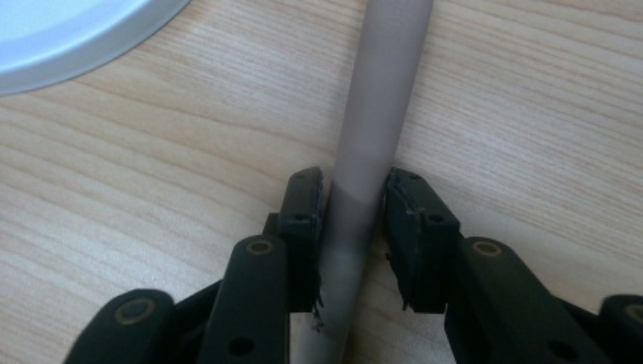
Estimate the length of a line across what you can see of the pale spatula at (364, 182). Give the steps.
True span ≈ 1.3 cm
Edge pixels: (333, 175), (382, 186)
Span in the image = √((382 - 333)² + (186 - 175)²) = 50 px
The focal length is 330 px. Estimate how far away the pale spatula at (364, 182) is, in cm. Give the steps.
Distance = focal length × true span / span in the image = 330 × 1.3 / 50 = 8.6 cm
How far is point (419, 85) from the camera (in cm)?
12.0
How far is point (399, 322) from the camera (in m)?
0.107
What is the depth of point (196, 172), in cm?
11.6
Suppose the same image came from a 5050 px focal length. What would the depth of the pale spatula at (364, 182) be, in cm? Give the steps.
Distance = focal length × true span / span in the image = 5050 × 1.3 / 50 = 131.3 cm
